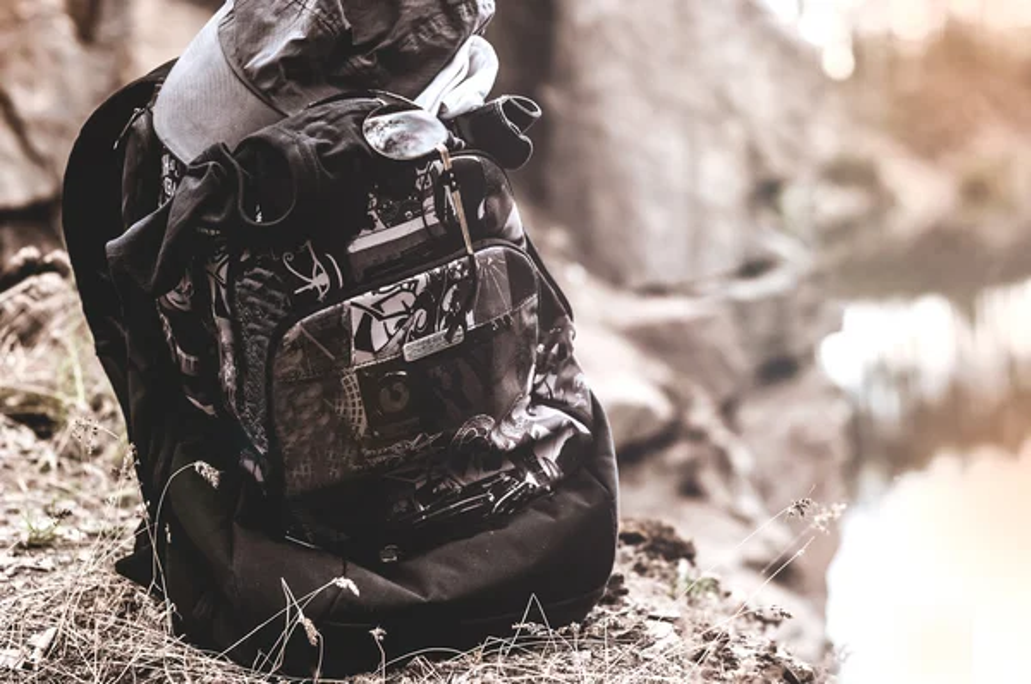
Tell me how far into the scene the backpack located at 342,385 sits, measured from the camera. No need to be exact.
1.11 meters
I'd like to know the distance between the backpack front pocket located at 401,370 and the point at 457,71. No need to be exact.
0.22 meters
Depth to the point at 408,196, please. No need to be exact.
1.11 meters
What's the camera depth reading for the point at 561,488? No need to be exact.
1.22 meters
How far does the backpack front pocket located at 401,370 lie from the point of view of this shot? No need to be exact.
1.12 meters
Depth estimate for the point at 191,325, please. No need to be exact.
1.16 meters
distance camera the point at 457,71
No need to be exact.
1.15 meters
